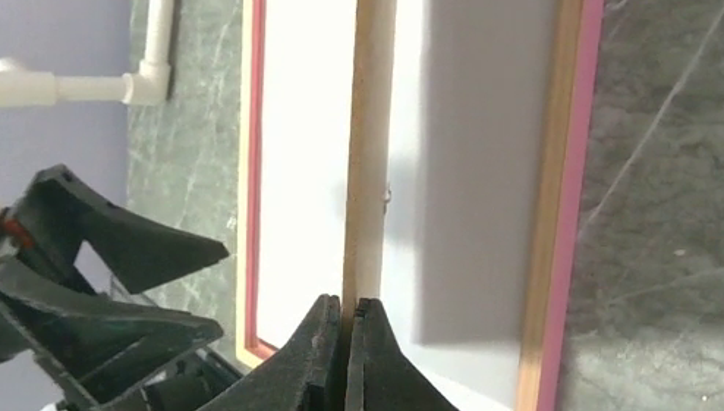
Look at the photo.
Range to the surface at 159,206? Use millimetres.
786 mm.
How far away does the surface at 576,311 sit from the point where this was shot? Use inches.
14.2 in.
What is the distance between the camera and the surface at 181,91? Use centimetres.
72.1 cm.
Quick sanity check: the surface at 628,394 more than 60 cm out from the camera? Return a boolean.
False
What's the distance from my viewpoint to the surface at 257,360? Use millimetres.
599 mm.
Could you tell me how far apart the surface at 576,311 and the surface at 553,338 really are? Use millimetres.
20 mm.
